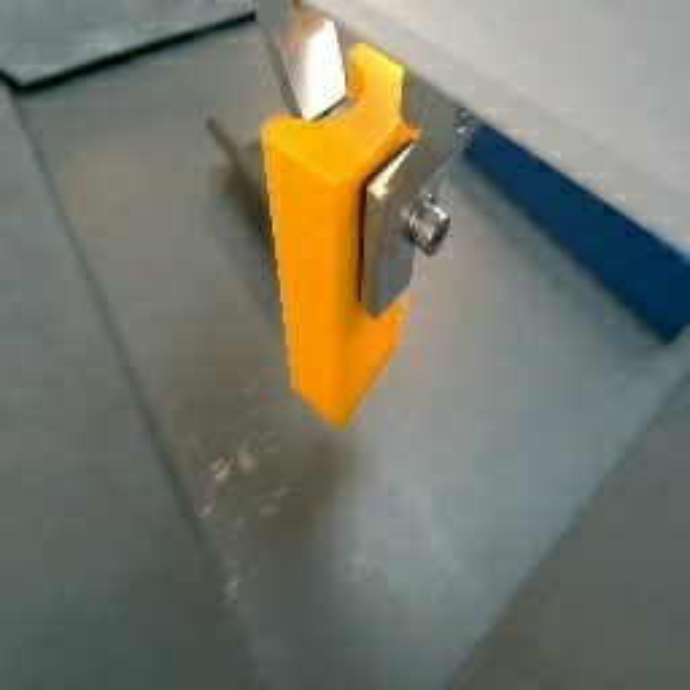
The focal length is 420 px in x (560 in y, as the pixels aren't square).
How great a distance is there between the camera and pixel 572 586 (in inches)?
7.91

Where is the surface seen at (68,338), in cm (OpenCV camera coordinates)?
(-15.5, -0.3, 24.1)

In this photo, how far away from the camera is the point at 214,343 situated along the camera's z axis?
0.920ft

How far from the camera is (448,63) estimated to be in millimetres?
74

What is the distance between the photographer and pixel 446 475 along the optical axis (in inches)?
9.75

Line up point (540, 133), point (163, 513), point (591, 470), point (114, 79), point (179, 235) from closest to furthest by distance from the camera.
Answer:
point (540, 133) < point (163, 513) < point (591, 470) < point (179, 235) < point (114, 79)

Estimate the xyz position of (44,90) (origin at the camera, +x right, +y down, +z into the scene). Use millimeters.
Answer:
(-282, -185, 402)

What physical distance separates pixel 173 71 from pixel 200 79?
31mm

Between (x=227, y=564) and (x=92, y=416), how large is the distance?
91mm

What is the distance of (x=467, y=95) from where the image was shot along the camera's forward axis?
0.246 feet

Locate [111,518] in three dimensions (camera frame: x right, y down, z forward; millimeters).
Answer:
(-102, 59, 190)

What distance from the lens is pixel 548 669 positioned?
0.579 feet

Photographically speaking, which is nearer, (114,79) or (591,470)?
(591,470)

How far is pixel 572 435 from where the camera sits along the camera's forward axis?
265 millimetres

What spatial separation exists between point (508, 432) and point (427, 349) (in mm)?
65

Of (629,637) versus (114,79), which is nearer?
(629,637)

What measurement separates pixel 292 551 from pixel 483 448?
4.86 inches

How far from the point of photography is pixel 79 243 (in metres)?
0.32

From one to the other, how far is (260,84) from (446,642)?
1.318 feet

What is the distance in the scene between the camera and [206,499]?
233mm

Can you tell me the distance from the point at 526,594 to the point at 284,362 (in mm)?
169

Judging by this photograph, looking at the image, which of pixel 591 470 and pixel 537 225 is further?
pixel 537 225

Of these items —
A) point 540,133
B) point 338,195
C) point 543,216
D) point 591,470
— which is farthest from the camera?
point 543,216
